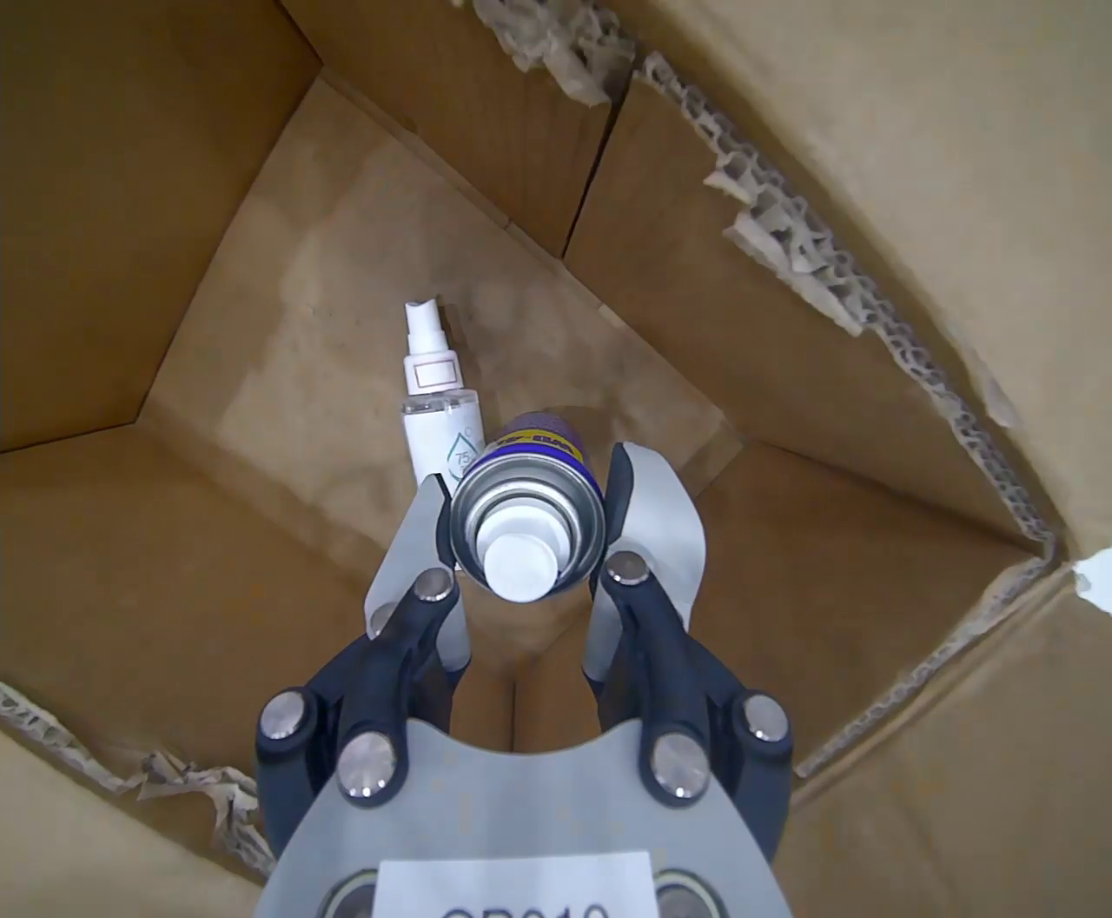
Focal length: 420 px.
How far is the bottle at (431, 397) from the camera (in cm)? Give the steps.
Physical span ≈ 3.5 cm
Endpoints: (403, 401), (475, 391)
Span in the image = √((475 − 403)² + (401 − 391)²) = 73 px
Depth = focal length × physical span / span in the image = 420 × 3.5 / 73 = 20.1 cm
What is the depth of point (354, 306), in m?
0.223
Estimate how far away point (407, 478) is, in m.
0.248
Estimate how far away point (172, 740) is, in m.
0.137
